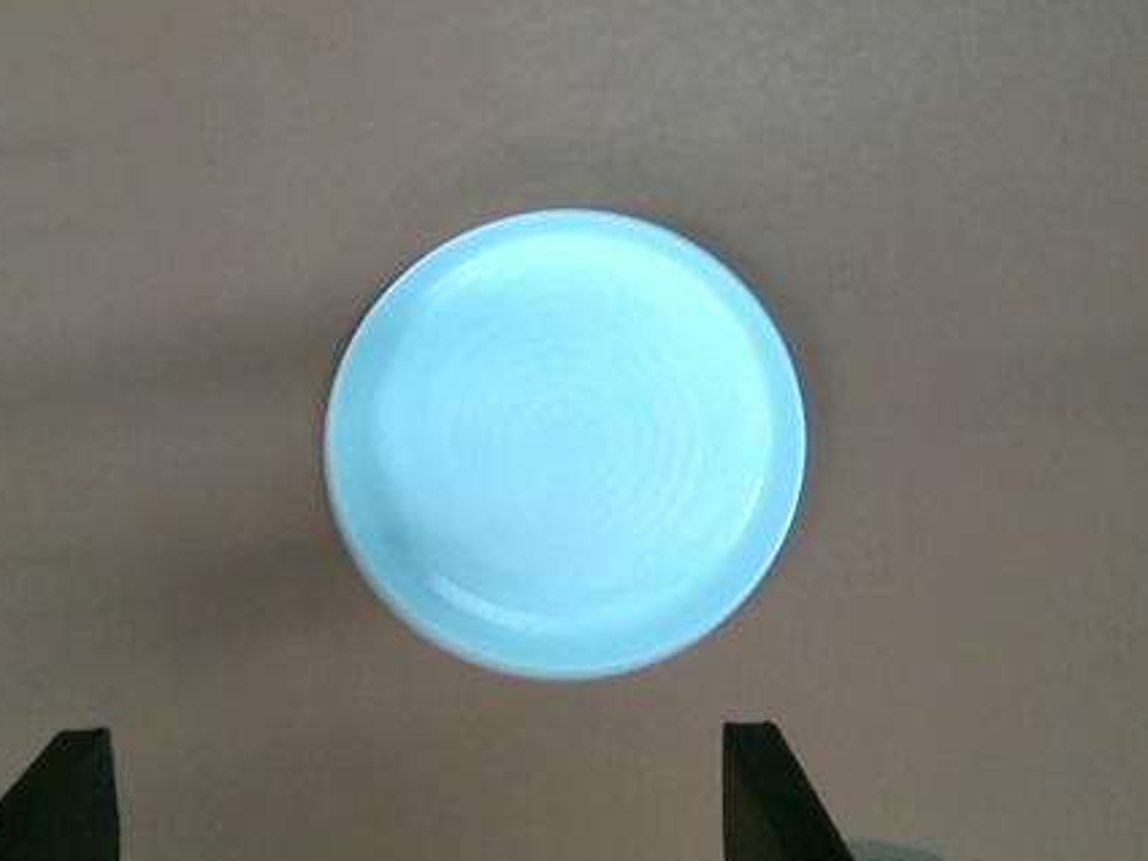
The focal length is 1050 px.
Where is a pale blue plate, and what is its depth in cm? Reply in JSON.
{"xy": [569, 429], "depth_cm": 41.5}
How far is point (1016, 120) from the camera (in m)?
0.392
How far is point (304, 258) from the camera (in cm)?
41.3
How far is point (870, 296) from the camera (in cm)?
40.6
